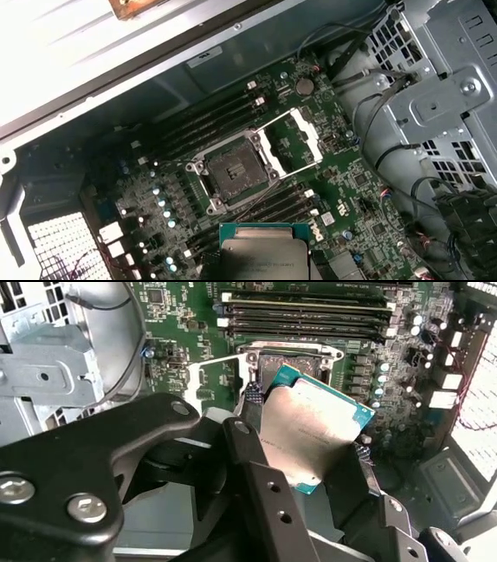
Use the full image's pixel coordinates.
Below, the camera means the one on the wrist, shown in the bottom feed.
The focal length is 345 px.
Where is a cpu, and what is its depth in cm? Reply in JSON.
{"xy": [316, 429], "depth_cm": 14.4}
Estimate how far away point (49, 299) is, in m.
0.28
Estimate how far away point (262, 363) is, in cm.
33.0
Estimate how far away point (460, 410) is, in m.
0.32
